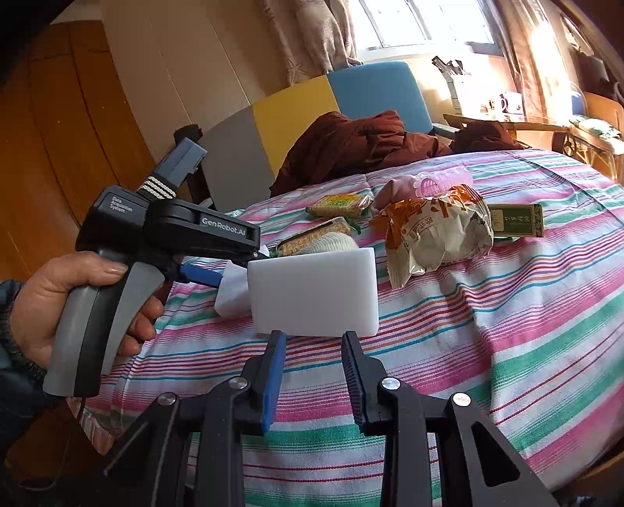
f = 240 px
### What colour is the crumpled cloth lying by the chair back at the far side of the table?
The crumpled cloth is dark reddish-brown.

### Kindly provide the distance between the orange snack bag at <433, 230> and the surface at <504, 324>. No need to be exact. Reply in plain English.
Measured point to point, the orange snack bag at <433, 230> and the surface at <504, 324> are 87 mm apart.

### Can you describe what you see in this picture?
A hand on the left holds a grey and black device marked 'GenRobot' over a table with a striped cloth, where a plain white block, some shiny snack wrappers and a small green box sit in front of your gripper, with a chair and a window behind.

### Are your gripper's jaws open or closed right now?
They are open.

### the surface at <142, 128> or the orange snack bag at <433, 230> nearer to camera
Reply in plain English.
In this photo, of the surface at <142, 128> and the orange snack bag at <433, 230>, the one closer to the camera is the orange snack bag at <433, 230>.

